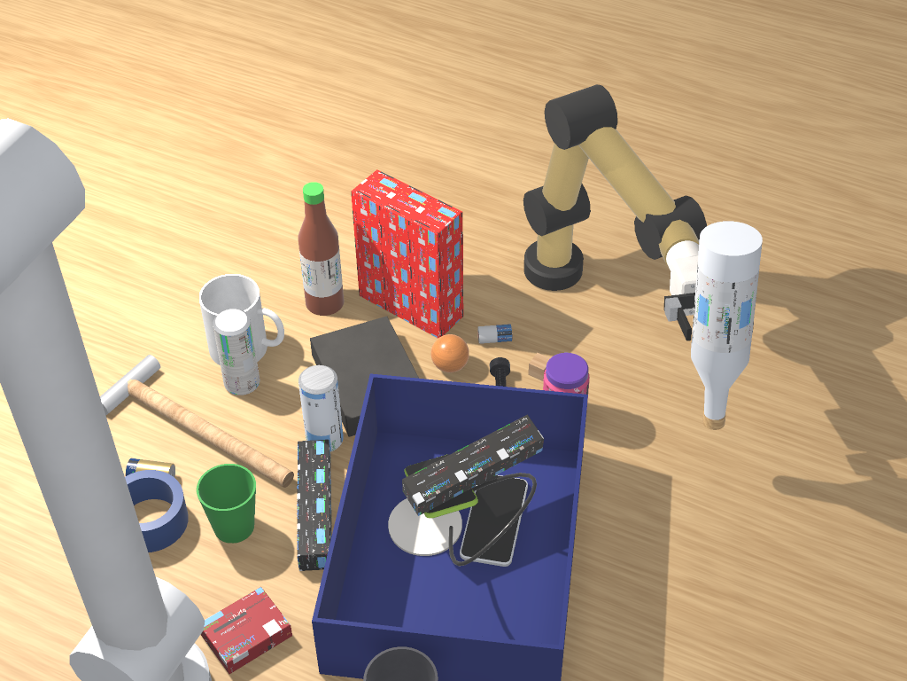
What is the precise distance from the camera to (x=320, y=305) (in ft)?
7.355

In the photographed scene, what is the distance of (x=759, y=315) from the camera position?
2250mm

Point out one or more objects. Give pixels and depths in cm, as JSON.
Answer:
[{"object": "bottle", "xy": [724, 310], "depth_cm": 182.0}]

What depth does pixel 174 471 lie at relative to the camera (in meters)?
2.037

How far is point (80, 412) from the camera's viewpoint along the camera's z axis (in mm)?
1387

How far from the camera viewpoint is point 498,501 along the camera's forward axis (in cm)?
199.5

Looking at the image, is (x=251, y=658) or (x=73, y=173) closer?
(x=73, y=173)

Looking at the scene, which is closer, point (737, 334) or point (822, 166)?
point (737, 334)

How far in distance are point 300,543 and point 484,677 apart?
312 mm

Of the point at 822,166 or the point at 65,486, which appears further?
the point at 822,166

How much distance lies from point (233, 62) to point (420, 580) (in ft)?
3.951

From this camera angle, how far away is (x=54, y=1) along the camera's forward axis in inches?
112.41

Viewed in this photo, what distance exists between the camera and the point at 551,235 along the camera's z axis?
222.8 centimetres

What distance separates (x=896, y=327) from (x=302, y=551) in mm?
975

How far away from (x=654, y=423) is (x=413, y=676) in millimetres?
559

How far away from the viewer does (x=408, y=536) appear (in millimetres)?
1962

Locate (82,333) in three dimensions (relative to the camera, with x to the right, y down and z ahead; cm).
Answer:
(-56.7, -1.0, 223.6)

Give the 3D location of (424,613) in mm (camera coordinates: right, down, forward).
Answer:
(-37, 351, 1883)
